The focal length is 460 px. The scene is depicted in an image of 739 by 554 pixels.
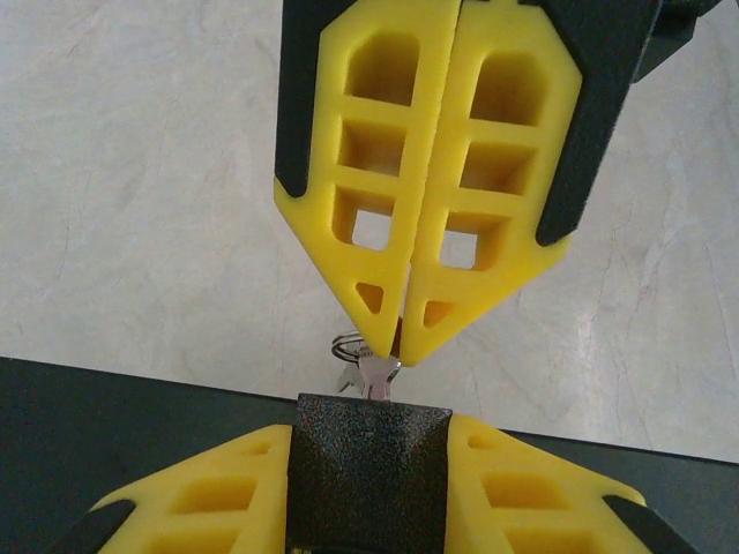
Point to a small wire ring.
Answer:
(344, 344)

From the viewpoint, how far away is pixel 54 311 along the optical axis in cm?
28.9

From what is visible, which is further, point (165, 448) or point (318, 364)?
point (318, 364)

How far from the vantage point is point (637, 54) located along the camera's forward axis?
0.202 feet

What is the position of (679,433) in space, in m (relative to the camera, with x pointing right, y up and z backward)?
(0.194, -0.095, -0.275)

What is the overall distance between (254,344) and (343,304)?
0.712 feet

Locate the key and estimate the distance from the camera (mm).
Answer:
[379, 374], 96 mm

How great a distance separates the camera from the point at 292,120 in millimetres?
71

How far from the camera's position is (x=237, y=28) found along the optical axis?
402mm

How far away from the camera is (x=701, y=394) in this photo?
0.938 ft

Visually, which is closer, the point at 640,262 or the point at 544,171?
the point at 544,171

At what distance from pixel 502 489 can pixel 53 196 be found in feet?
1.190

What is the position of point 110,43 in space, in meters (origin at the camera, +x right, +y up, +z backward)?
(-0.218, 0.203, -0.387)

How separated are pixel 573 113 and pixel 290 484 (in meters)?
0.076

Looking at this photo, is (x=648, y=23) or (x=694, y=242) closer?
(x=648, y=23)

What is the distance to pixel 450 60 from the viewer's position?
0.216 ft

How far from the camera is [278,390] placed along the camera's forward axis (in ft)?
0.903

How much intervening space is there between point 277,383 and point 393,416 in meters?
0.203

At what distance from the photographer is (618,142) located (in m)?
0.368
